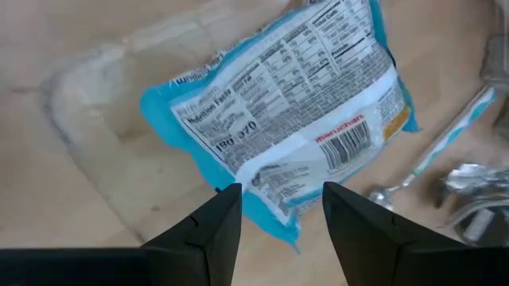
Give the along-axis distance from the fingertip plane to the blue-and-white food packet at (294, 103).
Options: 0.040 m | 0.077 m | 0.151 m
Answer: 0.040 m
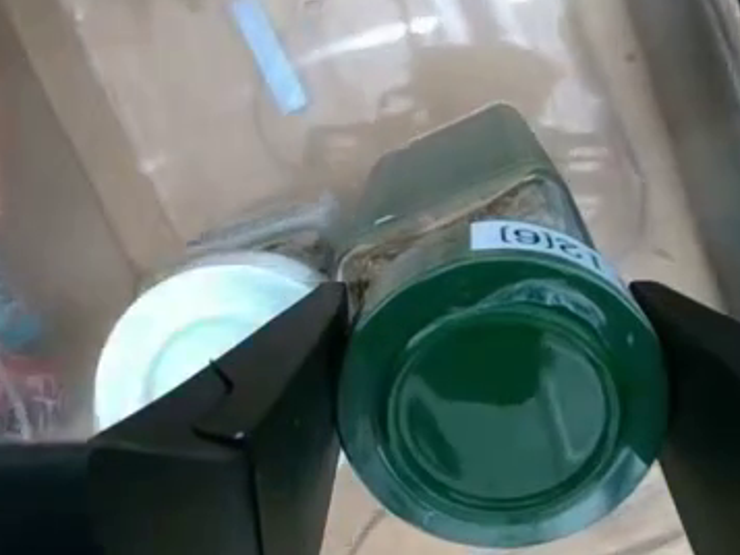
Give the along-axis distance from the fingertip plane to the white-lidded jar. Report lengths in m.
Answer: 0.005 m
